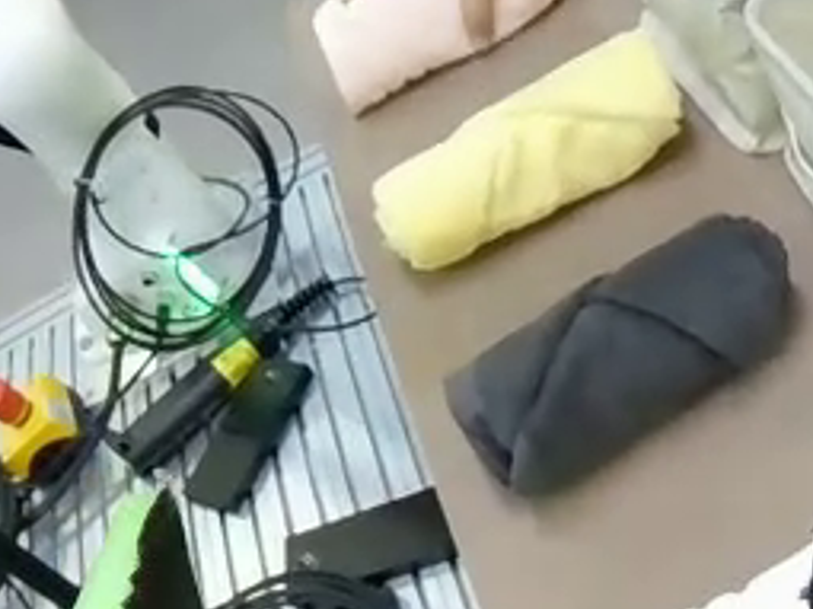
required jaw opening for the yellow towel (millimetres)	83
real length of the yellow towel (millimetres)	222
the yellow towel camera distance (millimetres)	775
